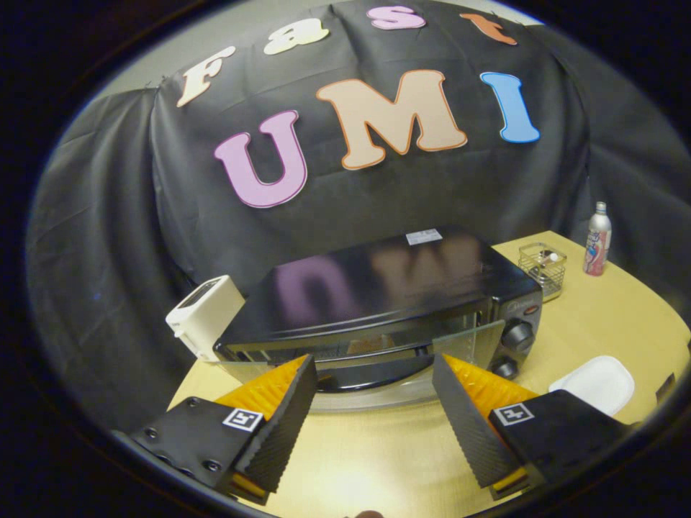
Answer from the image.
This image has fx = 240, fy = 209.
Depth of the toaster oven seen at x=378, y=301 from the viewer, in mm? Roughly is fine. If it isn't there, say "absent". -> 211 millimeters.
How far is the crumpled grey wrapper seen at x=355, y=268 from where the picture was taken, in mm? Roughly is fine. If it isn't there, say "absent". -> absent
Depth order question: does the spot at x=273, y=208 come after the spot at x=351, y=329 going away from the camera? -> Yes.
